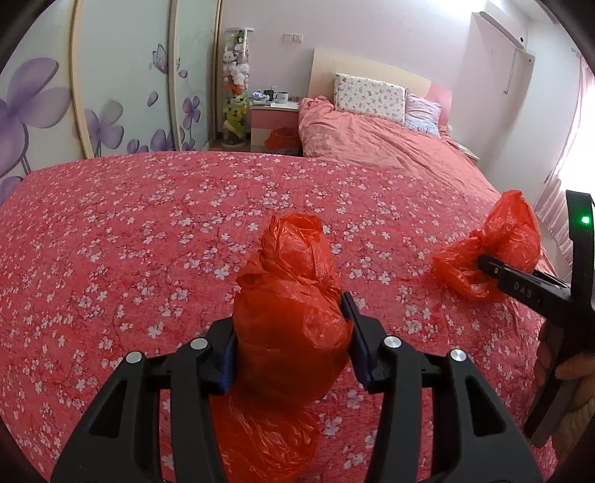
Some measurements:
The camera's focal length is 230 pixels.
How far is pixel (307, 304) from me, looking through this camera, in inches? A rough figure will do.
Answer:
3 inches.
Which one is farther, camera-wise: pixel (462, 93) or pixel (136, 198)?
Answer:
Pixel (462, 93).
Does pixel (237, 216) appear closer to the camera than pixel (281, 179) in this picture?
Answer:
Yes.
Find the depth of pixel (105, 298). [inches] A rough figure will do.
Answer:
6 inches.
Can you tell if pixel (282, 103) is more than 50 inches away from the camera?
Answer:
Yes.
